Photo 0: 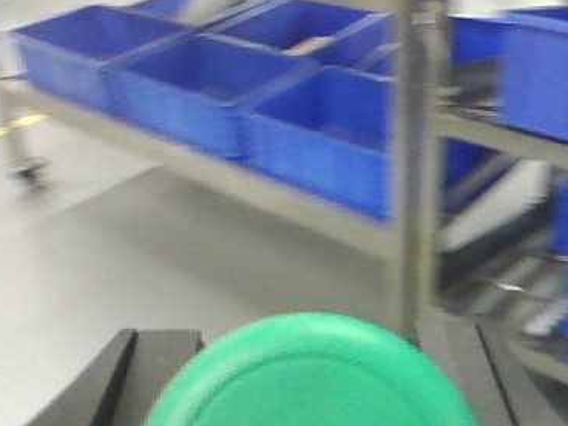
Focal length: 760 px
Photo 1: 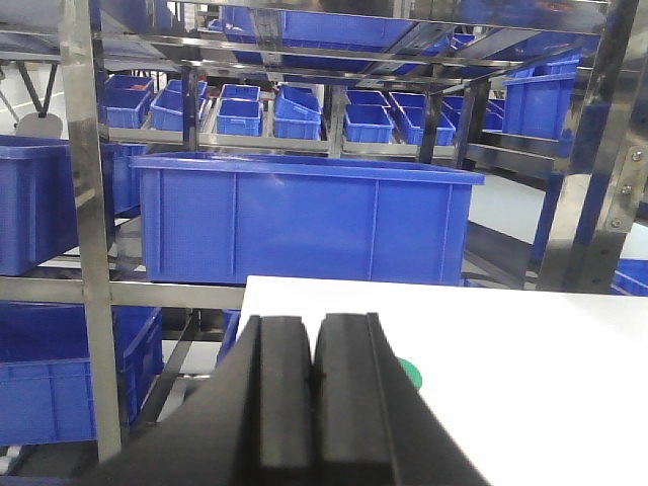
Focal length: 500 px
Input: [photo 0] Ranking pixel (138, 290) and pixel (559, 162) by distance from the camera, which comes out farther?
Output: The farther one is pixel (138, 290).
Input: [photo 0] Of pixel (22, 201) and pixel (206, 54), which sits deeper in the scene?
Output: Pixel (22, 201) is further away.
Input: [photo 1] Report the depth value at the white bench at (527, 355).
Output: Depth: 0.49 m.
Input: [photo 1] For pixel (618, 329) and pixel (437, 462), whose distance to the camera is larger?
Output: Probably pixel (618, 329).
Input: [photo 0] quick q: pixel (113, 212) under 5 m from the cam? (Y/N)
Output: Y
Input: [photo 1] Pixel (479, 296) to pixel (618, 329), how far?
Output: Approximately 0.15 m.
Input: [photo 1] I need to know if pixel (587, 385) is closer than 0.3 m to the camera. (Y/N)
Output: N
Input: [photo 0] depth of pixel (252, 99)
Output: I'd estimate 1.66 m.
